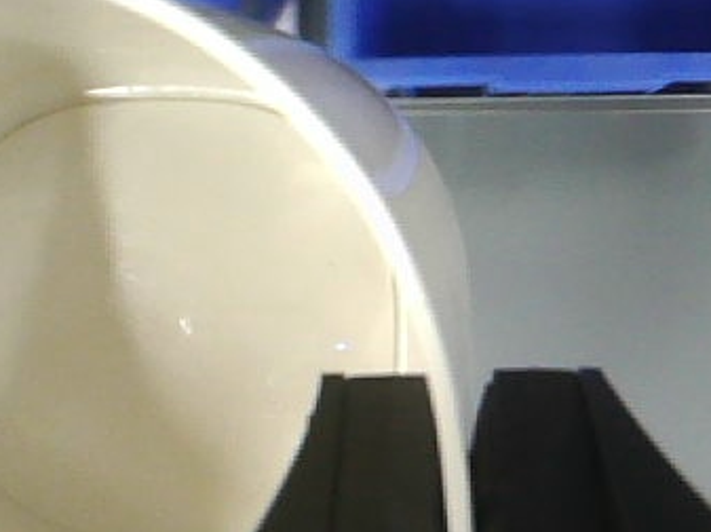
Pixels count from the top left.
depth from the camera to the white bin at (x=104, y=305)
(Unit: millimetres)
Somewhere near 194 millimetres.
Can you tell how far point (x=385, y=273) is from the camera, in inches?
About 7.6 inches from the camera.
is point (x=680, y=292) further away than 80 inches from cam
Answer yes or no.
no
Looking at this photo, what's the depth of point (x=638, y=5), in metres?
I'd estimate 0.873 metres.
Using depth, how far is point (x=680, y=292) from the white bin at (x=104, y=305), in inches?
They're about 35.8 inches apart.
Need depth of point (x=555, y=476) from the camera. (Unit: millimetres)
About 94 millimetres.
